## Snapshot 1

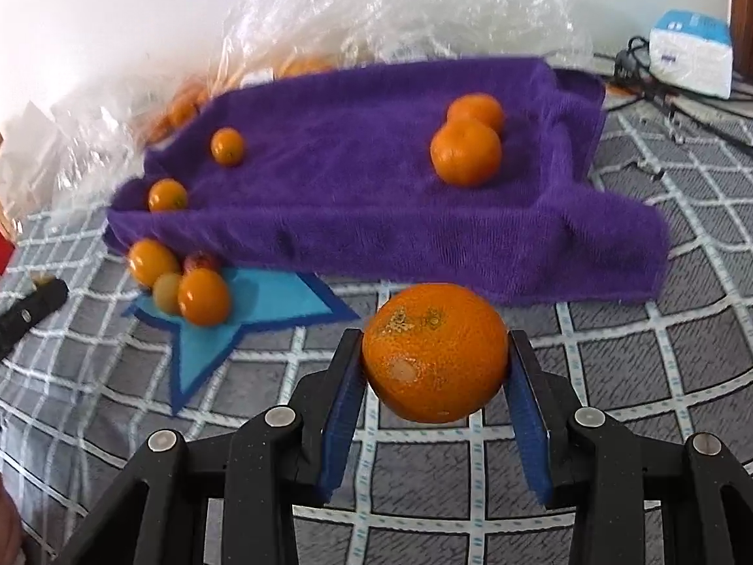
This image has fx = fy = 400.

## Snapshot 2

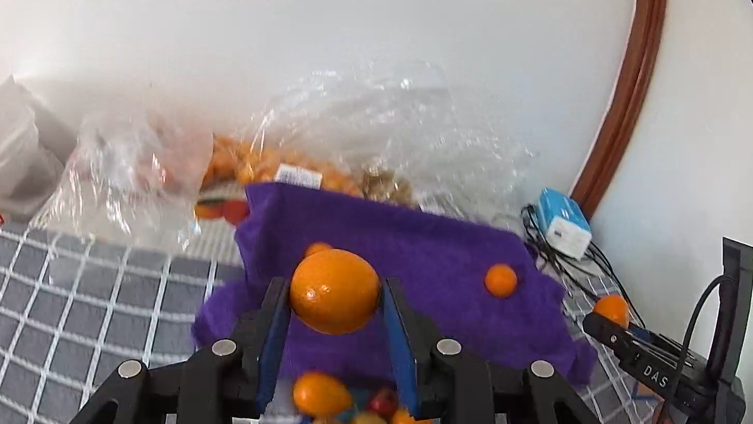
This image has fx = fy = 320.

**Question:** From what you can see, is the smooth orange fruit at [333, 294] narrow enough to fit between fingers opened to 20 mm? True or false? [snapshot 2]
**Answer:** false

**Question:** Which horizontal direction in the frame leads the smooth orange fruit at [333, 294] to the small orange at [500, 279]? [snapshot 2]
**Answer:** right

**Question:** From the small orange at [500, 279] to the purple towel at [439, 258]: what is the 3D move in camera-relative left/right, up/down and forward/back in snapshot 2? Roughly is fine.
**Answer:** left by 60 mm, up by 20 mm, forward by 46 mm

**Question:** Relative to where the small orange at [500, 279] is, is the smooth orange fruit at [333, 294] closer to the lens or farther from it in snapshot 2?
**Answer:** closer

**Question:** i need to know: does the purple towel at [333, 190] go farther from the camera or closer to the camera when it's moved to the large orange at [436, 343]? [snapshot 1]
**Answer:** closer

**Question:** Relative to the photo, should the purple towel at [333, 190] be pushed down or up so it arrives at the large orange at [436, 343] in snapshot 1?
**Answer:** down

